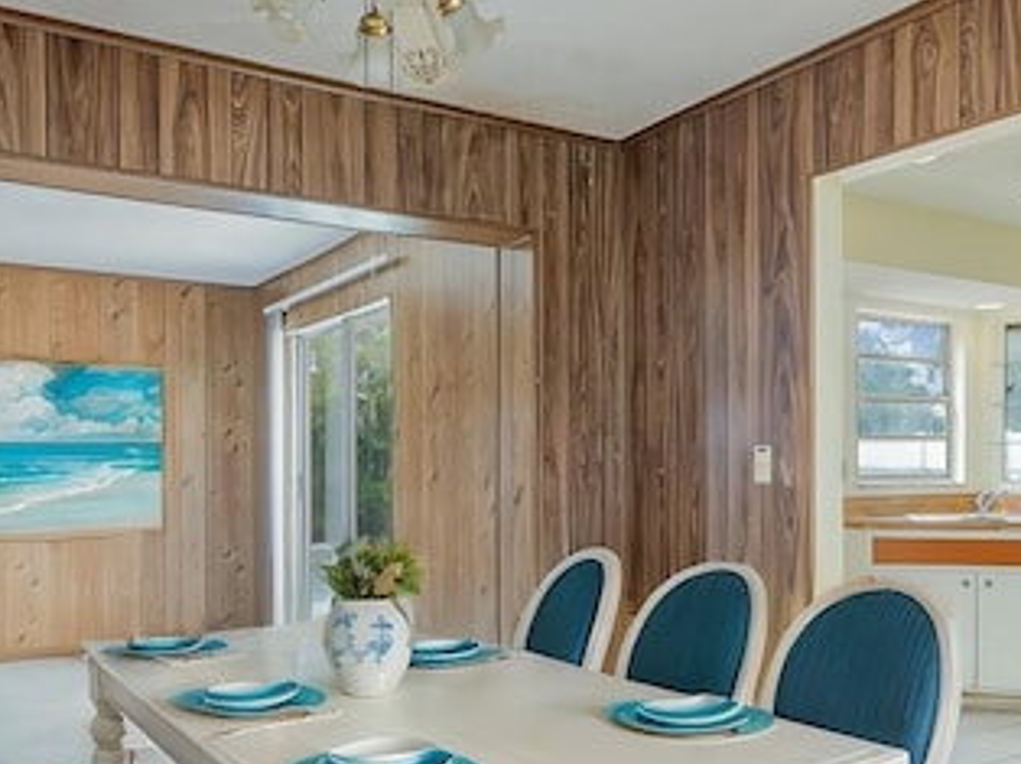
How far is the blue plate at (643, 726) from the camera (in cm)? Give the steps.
Edge pixels: (607, 717), (774, 724)
Actual span: about 26.8 cm
Span in the image = sqrt((774 - 607)^2 + (724 - 717)^2) = 167 px
Focal length: about 1070 px
Distance = focal length * actual span / span in the image = 1070 * 26.8 / 167 = 171.7 cm
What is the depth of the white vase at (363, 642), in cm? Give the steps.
Edge pixels: (368, 599), (368, 698)
Actual span: about 18.2 cm
Span in the image = 698 - 599 = 99 px
Distance = focal length * actual span / span in the image = 1070 * 18.2 / 99 = 196.7 cm
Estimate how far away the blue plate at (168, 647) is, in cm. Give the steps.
Edge pixels: (110, 649), (227, 645)
Actual span: about 26.1 cm
Span in the image = sqrt((227 - 110)^2 + (649 - 645)^2) = 117 px
Distance = focal length * actual span / span in the image = 1070 * 26.1 / 117 = 238.7 cm
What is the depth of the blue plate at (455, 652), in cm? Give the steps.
Edge pixels: (410, 655), (501, 652)
Actual span: about 20.3 cm
Span in the image = sqrt((501 - 410)^2 + (655 - 652)^2) = 91 px
Distance = focal length * actual span / span in the image = 1070 * 20.3 / 91 = 238.7 cm
